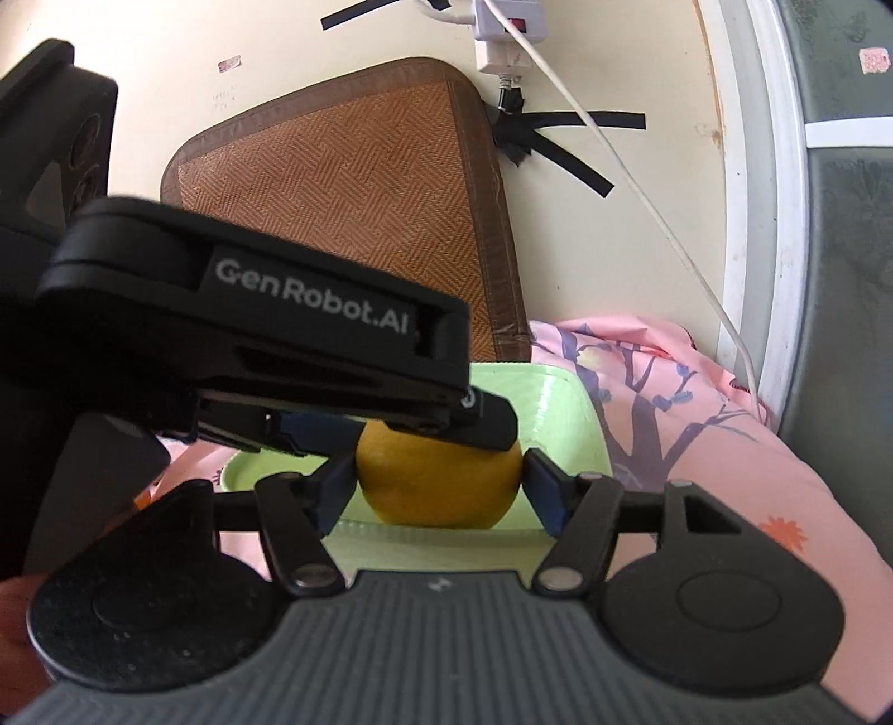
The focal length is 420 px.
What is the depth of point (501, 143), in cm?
36.8
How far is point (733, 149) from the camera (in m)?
0.33
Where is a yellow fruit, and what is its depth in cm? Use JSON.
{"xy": [413, 482], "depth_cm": 11.9}
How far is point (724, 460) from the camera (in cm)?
21.6
